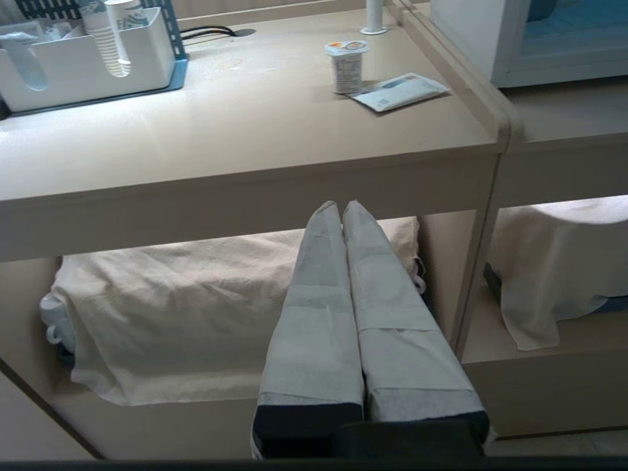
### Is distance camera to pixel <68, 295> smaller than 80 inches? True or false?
true

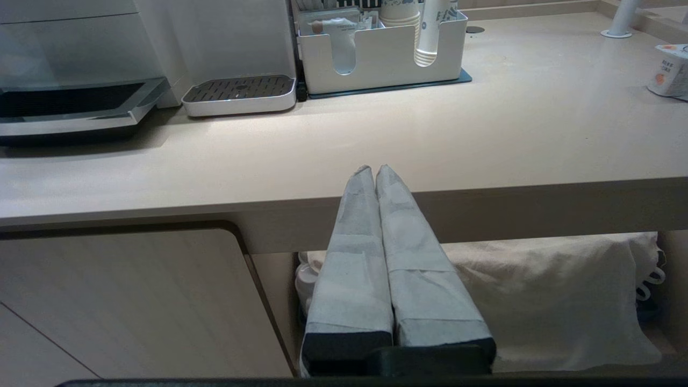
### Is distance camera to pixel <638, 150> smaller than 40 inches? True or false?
true

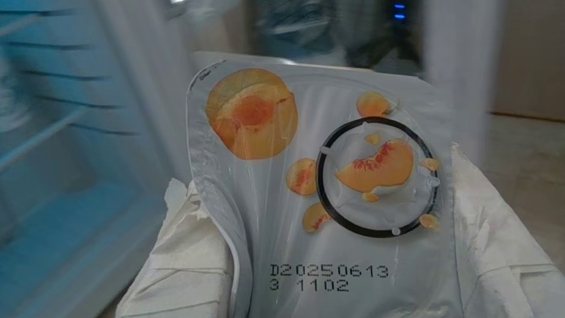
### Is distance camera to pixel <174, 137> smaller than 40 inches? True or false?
true

